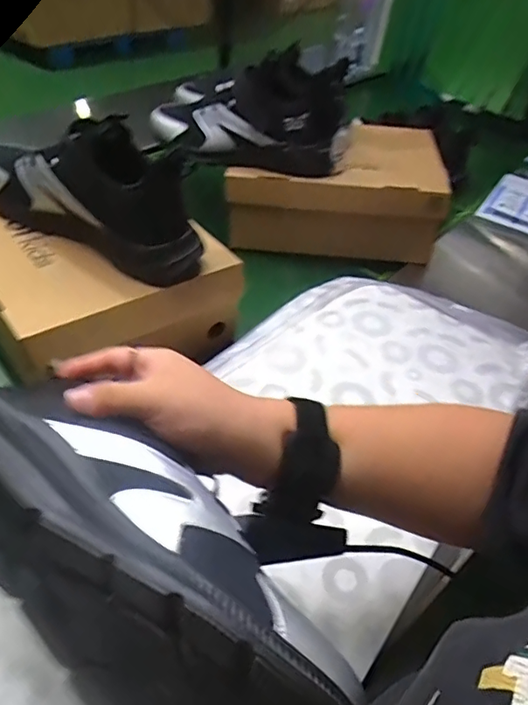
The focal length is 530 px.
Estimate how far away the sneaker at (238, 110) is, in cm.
71.1
